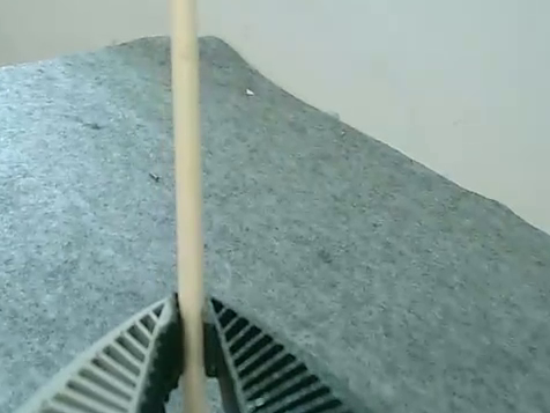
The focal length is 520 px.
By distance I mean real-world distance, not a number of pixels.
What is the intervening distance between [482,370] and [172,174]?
203mm

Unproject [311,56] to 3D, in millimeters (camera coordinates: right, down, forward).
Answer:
(32, -135, 476)

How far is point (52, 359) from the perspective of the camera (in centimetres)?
20.9

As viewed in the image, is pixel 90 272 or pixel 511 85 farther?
pixel 511 85

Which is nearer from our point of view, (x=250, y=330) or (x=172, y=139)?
(x=250, y=330)

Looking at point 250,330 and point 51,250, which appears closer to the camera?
point 250,330

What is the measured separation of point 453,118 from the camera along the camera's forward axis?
0.423 m

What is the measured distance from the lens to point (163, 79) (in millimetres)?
405

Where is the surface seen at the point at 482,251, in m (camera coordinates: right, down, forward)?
(0.133, 0.029, 0.345)

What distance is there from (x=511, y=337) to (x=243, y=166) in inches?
7.33

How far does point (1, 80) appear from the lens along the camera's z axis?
1.132 ft

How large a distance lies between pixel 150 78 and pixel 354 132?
0.165 m

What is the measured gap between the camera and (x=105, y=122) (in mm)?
341

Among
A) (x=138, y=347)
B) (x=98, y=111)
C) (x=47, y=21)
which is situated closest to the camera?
(x=138, y=347)

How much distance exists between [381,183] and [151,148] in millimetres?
162

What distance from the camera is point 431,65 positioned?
436 mm

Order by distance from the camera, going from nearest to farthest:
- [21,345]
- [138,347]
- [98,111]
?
[138,347], [21,345], [98,111]

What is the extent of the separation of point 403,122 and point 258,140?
0.135m

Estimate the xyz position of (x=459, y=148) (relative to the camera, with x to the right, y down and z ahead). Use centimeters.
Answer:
(14.3, -4.5, 41.9)

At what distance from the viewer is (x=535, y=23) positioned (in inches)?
16.07

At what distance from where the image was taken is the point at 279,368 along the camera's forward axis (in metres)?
0.099

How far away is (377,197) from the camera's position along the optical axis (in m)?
0.360

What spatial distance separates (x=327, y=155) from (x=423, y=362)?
0.562 ft
